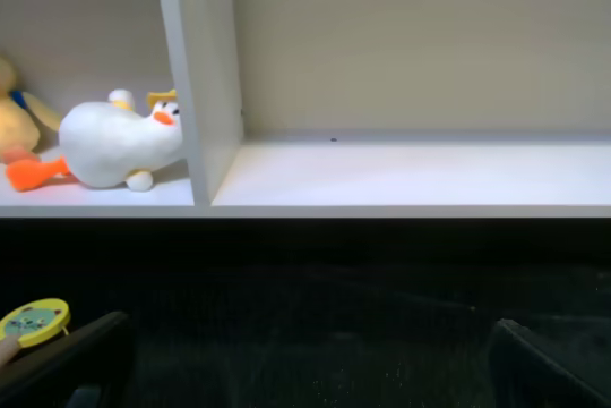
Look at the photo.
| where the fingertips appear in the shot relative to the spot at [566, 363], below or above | above |
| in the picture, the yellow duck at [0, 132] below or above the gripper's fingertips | above |
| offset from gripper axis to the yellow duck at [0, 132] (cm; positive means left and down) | (33, 4) |
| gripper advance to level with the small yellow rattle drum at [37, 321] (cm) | 14 |
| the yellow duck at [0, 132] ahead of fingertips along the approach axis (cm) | 29 |
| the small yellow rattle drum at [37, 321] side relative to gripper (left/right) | left |
